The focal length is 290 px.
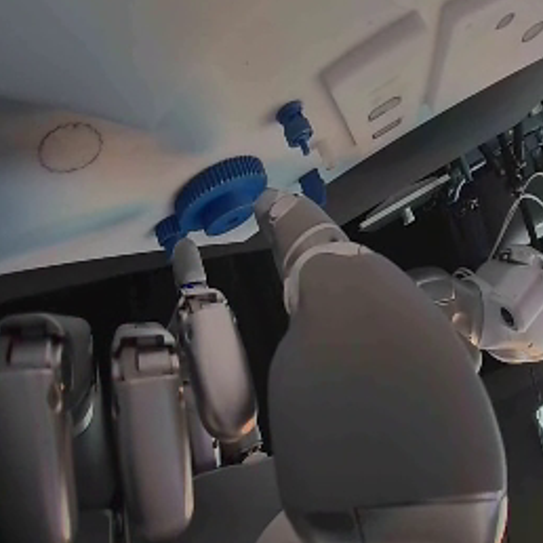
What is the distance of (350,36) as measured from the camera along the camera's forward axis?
10.3cm

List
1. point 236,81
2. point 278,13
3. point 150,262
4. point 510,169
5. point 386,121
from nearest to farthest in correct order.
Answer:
point 278,13
point 236,81
point 386,121
point 150,262
point 510,169

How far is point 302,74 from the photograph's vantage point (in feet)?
0.38

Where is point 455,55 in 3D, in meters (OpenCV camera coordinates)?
(0.109, -0.105, 0.131)

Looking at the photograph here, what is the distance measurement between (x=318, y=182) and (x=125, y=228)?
0.16 m

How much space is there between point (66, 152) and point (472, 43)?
8.16 inches

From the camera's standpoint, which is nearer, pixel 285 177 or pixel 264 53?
pixel 264 53

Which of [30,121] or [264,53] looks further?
[264,53]

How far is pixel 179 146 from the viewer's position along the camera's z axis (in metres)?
0.12

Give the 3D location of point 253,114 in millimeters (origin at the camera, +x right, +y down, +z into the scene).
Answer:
(-8, -60, 128)

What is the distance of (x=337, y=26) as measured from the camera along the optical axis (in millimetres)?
94

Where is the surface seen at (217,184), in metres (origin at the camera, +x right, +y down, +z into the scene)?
(-0.029, -0.039, 0.153)

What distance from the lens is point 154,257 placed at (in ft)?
0.83

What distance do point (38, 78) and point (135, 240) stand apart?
0.465 feet

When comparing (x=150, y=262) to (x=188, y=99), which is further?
(x=150, y=262)

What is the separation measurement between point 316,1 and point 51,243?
6.08 inches

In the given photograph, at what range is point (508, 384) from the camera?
72.74 inches

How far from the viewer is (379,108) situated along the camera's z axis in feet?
0.53

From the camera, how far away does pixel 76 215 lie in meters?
0.12

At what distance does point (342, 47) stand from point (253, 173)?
7.5cm

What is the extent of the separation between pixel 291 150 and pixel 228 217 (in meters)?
0.06

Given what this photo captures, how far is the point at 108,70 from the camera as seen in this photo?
0.213 ft

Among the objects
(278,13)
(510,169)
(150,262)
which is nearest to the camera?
(278,13)
